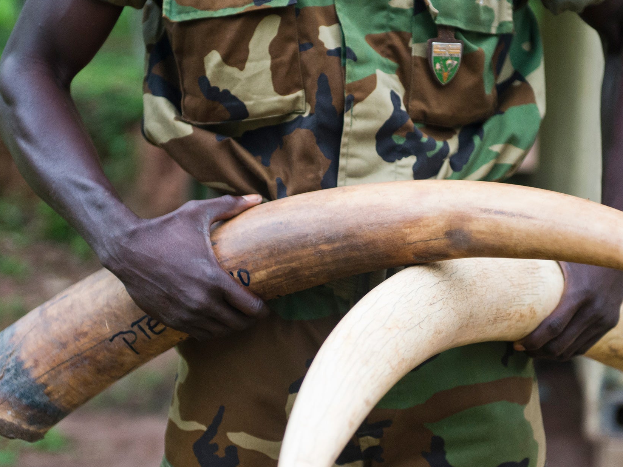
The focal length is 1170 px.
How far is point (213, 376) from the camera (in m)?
1.270
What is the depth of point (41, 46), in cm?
121.4
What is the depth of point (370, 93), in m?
1.217
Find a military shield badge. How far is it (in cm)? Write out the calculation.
Position in the image: (444, 55)
Edges: (444, 83), (445, 27)
Apparent span = √((445 − 444)² + (83 − 27)²) = 56 px
Physical span ≈ 6.0 cm
Distance from the camera = focal length × physical span ÷ apparent span = 1170 × 6.0 ÷ 56 = 125.4 cm
